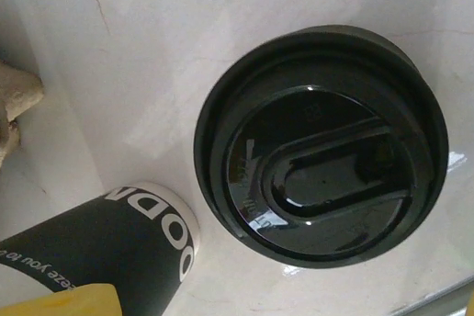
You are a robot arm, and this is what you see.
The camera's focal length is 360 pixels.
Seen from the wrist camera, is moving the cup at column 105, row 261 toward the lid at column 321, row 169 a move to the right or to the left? right
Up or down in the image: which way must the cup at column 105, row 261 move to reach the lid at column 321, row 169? up
